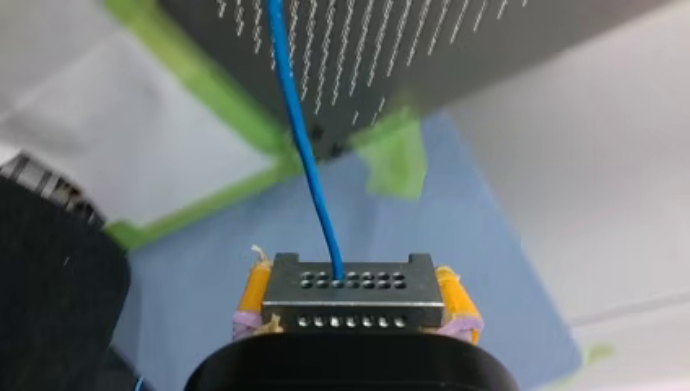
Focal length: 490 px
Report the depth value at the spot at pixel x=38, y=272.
54.6cm
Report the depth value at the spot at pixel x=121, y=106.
46.2cm
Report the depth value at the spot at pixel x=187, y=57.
42.0cm
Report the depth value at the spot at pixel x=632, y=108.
46.2cm
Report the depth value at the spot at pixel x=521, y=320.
69.8cm
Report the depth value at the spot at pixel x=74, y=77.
43.8cm
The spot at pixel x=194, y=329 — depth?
76.7cm
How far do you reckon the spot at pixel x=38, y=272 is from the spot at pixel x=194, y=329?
27.1cm
